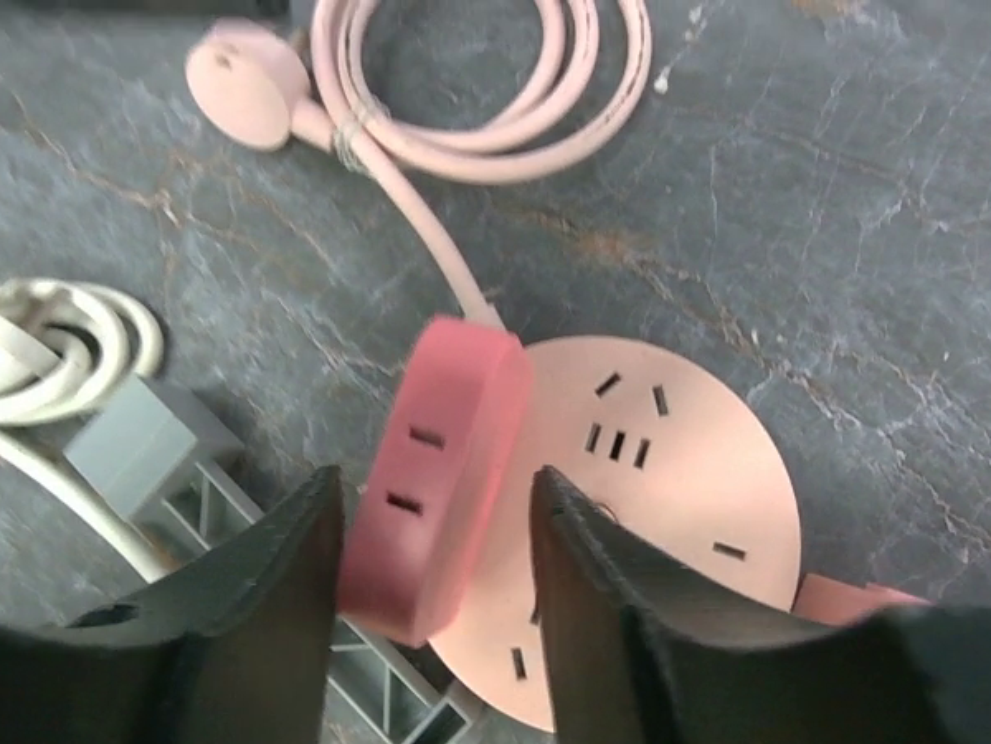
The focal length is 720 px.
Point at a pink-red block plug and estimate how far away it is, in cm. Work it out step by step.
Position in the image: (441, 399)
Edges: (384, 634), (483, 325)
Apparent span = √((483 - 384)² + (634 - 325)²) = 324 px
Physical span ≈ 6.3 cm
Depth = focal length · physical span / apparent span = 720 · 6.3 / 324 = 14.0 cm
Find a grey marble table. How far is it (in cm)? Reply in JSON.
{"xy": [904, 199], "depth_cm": 20.6}
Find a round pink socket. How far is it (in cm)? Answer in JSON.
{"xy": [673, 480], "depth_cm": 17.8}
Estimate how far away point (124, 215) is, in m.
0.249
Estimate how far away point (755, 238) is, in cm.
21.1
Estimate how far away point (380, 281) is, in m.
0.229
